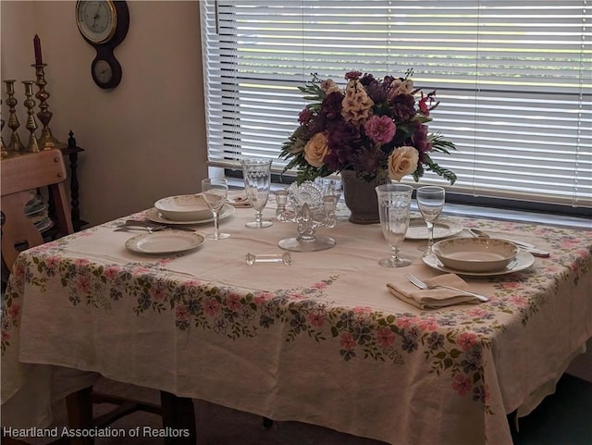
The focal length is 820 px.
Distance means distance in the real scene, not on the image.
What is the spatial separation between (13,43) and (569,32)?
2329 mm

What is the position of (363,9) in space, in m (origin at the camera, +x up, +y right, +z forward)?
(0.71, 0.22, 2.73)

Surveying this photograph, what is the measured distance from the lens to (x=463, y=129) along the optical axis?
2.64 meters

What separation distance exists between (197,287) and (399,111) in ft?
2.31

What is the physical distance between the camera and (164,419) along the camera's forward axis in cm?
214

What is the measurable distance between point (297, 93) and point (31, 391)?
4.73ft

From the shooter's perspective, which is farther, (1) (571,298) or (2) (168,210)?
(2) (168,210)

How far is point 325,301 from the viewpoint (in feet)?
5.34

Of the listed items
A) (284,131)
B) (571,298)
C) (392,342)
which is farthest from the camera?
(284,131)

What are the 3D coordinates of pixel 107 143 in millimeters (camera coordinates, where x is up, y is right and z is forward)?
(341, -815, 3537)

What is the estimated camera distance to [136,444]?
8.38 ft

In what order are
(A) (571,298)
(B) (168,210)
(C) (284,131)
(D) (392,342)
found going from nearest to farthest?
(D) (392,342), (A) (571,298), (B) (168,210), (C) (284,131)

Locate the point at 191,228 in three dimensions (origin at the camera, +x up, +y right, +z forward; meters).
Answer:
(-0.02, -0.28, 2.18)

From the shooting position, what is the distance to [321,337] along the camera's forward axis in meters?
1.60

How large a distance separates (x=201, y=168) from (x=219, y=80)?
37 centimetres

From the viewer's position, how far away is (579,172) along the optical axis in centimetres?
247

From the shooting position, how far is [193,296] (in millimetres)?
1754

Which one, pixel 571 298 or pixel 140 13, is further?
pixel 140 13

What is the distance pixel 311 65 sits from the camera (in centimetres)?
291

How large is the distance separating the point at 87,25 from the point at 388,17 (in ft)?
4.45

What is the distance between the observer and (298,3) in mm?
2879

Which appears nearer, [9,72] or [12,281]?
[12,281]

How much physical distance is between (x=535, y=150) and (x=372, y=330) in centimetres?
123
